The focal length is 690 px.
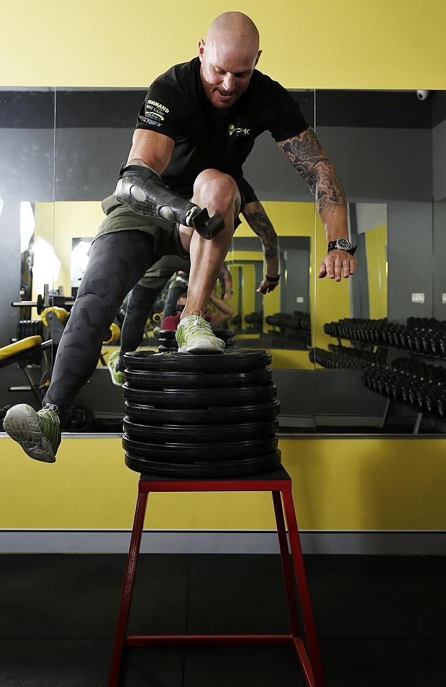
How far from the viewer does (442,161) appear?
2.86 m

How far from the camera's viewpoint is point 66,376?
173cm

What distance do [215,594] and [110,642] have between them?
0.49 meters

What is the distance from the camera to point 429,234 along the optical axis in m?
2.87

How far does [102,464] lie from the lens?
288cm

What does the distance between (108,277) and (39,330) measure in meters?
1.05

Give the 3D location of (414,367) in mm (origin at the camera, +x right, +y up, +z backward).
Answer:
(827, -102, -2988)

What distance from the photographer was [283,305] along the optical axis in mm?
2801

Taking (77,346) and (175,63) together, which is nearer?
(77,346)

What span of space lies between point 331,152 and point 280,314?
2.33 feet

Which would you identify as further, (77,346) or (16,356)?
(16,356)

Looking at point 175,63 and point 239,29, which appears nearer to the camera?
point 239,29

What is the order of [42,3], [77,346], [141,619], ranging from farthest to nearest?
[42,3] → [141,619] → [77,346]

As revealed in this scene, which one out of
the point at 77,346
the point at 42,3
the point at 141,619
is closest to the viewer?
the point at 77,346

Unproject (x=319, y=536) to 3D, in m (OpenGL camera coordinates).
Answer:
(0.41, -0.81, -2.91)

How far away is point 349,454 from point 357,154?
4.09ft

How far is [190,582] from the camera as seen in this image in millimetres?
2568

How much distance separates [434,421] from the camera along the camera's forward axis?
9.57ft

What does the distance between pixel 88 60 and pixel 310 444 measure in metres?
1.82

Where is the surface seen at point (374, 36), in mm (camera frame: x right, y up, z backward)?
(619, 1248, -2812)

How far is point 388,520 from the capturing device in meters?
2.92

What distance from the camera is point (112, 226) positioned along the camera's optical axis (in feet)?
6.68

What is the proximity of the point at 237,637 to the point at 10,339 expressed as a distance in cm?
149
